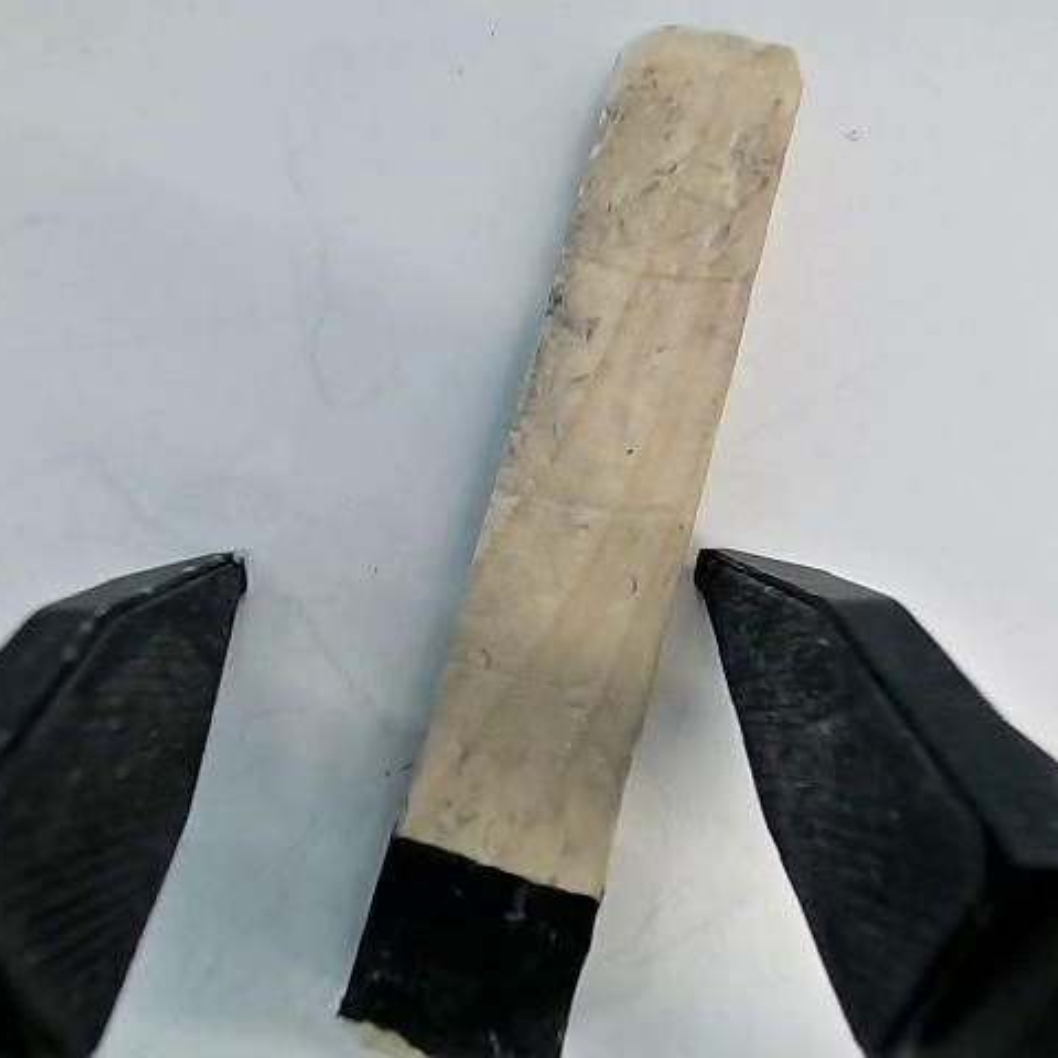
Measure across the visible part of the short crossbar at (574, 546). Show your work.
True size ≈ 2.8 cm
Edge pixels: (483, 522), (681, 574)
Size in pixels = √((681 - 483)² + (574 - 522)²) = 205 px
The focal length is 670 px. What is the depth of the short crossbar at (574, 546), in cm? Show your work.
Distance from the camera = focal length × true size / size in pixels = 670 × 2.8 / 205 = 9.2 cm
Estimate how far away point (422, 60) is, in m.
0.115
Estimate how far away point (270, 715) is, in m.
0.101
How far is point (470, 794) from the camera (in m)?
0.085
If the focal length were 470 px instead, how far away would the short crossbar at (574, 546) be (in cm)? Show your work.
Distance from the camera = focal length × true size / size in pixels = 470 × 2.8 / 205 = 6.4 cm
